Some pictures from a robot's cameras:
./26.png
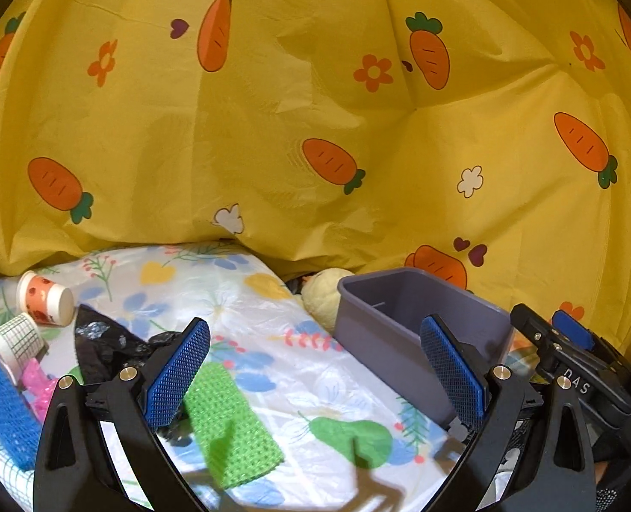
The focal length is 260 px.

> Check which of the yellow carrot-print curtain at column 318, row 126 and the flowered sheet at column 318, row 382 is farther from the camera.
The yellow carrot-print curtain
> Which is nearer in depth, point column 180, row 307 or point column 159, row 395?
Point column 159, row 395
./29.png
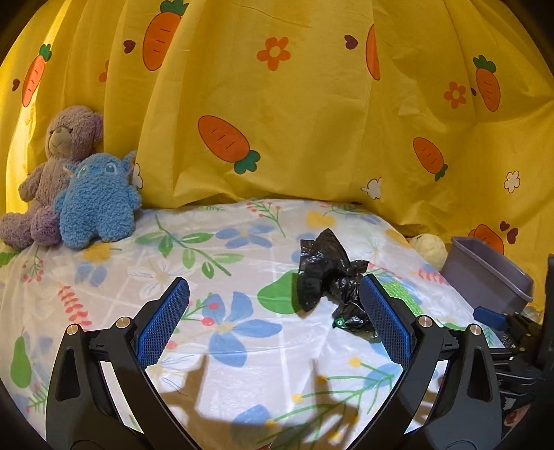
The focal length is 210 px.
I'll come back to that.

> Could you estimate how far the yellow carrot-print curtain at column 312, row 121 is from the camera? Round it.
0.38 meters
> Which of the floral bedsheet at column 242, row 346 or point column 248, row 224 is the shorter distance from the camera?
The floral bedsheet at column 242, row 346
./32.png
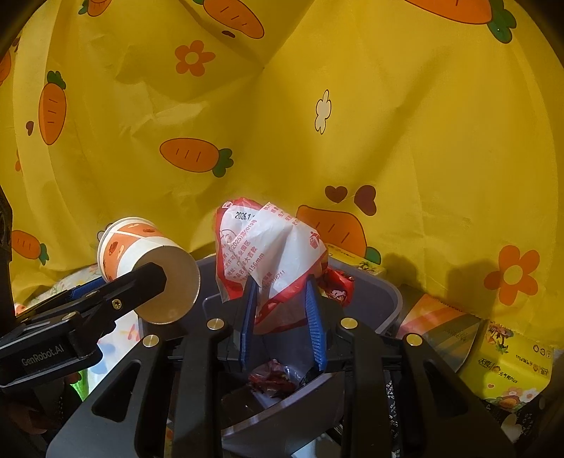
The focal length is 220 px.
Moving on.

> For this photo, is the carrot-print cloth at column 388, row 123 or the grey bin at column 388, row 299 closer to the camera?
The grey bin
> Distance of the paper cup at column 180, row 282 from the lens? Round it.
0.13 meters
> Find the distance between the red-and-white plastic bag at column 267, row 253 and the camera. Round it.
0.11 meters
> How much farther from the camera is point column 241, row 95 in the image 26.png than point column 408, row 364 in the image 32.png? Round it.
0.31 meters
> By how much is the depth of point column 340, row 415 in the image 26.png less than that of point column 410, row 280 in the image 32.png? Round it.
0.06 meters
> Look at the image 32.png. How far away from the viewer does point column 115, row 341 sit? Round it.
0.22 meters
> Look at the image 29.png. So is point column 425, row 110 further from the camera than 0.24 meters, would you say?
Yes
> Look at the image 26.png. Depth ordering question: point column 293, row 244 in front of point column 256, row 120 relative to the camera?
No
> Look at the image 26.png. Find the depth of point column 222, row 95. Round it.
0.30 meters
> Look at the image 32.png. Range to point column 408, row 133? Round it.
0.22 meters
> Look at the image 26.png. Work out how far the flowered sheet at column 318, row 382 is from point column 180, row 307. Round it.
0.21 meters
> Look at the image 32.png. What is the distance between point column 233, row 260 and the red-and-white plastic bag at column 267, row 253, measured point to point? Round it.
0.02 meters
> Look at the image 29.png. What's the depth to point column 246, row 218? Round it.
0.43 meters
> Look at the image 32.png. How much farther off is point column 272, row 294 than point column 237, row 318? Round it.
0.03 meters
